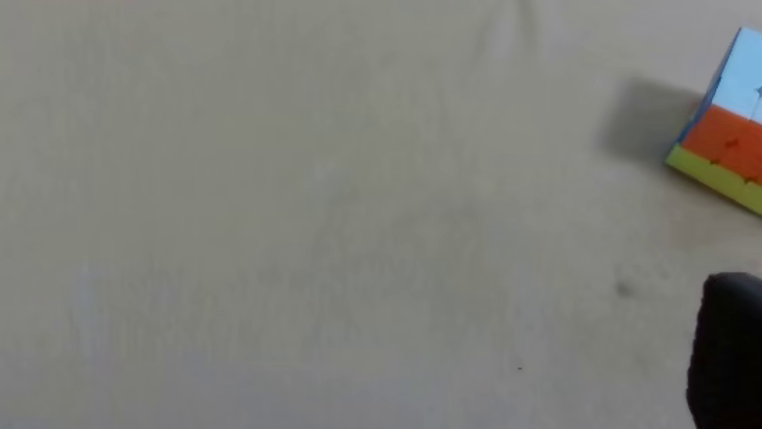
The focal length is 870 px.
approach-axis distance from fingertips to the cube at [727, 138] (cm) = 26.6
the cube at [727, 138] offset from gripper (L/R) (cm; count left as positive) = -18.9
